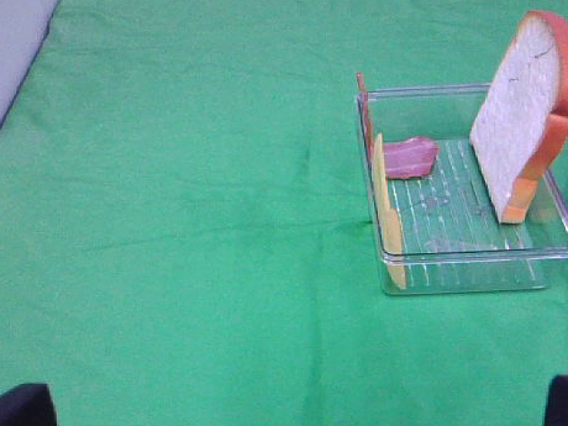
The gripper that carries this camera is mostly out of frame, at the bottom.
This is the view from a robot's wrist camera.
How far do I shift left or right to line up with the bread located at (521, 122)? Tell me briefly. From here, 6.6 in right.
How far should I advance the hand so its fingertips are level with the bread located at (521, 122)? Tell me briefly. It's 13.7 in.
